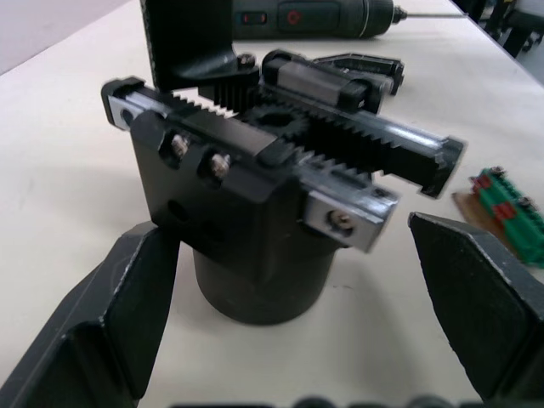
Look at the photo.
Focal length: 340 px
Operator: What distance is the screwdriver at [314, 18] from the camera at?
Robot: It's 11.4 inches away.
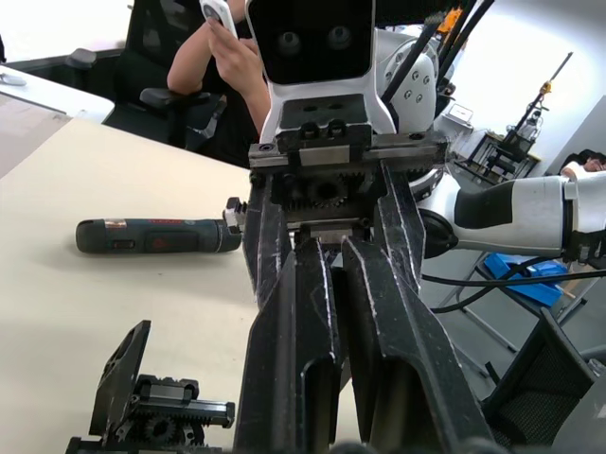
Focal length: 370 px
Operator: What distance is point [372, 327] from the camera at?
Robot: It's 2.4 inches away.
